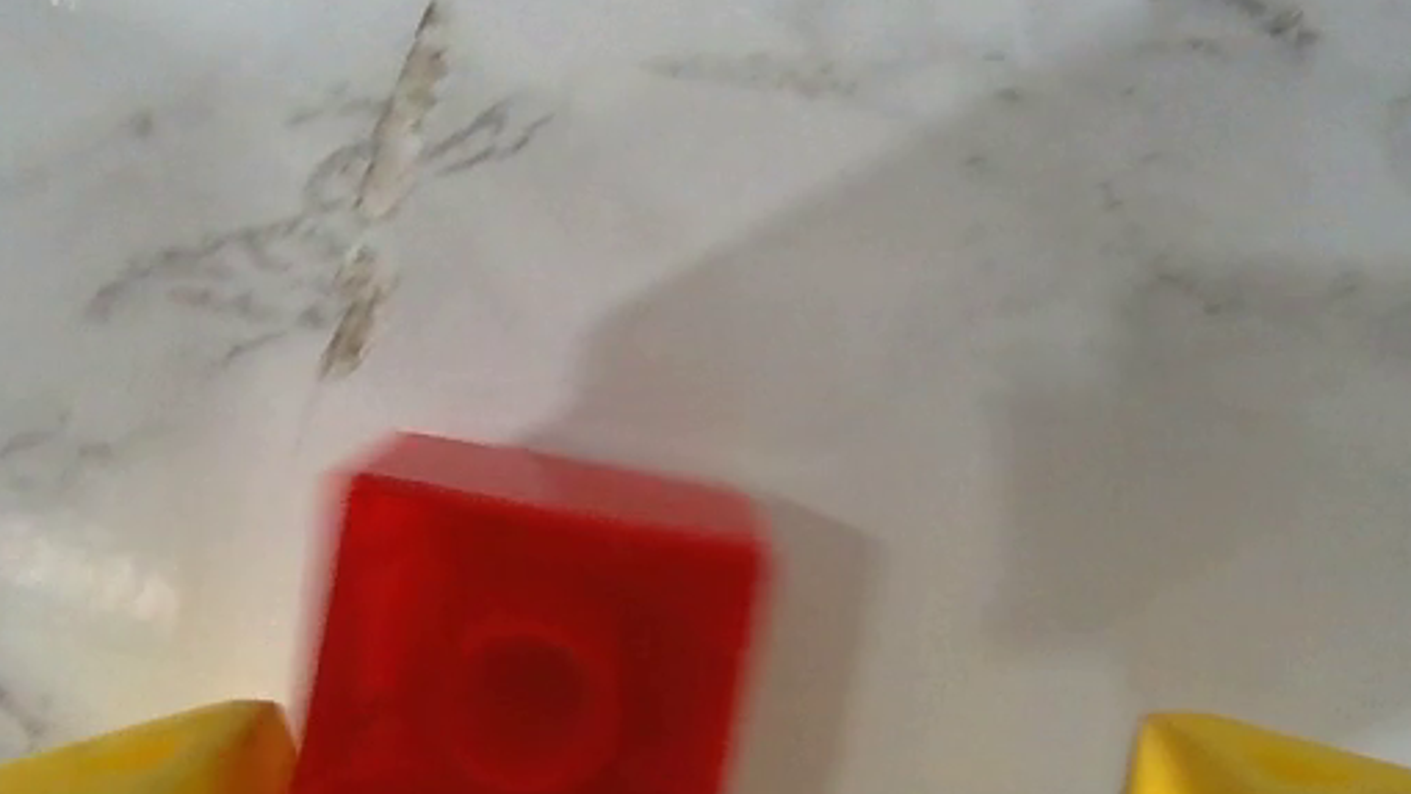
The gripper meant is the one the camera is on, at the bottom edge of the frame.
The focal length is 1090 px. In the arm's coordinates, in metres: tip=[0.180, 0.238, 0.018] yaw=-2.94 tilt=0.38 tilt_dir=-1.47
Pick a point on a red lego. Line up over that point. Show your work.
Red lego: at (513, 740)
Spot straight below the gripper: (711, 766)
Gap right in the picture ~ -0.016 m
Gap up in the picture ~ 0.007 m
Picture right, in the arm's axes = (cos(yaw), sin(yaw)) = (cos(-2.94), sin(-2.94)) = (-0.980, -0.200)
Picture up, in the arm's axes = (-sin(yaw), cos(yaw)) = (0.200, -0.980)
Move = gap right * picture right + gap up * picture up = -0.016 * (-0.980, -0.200) + 0.007 * (0.200, -0.980) = (0.017, -0.004) m
New position = tip + move = (0.180, 0.238) + (0.017, -0.004) = (0.197, 0.234) m
Distance to move = sqrt(0.017**2 + (-0.004)**2) = 0.017 m
Lined up before moving (within 0.02 m)? 0.017 < 0.02, so yes
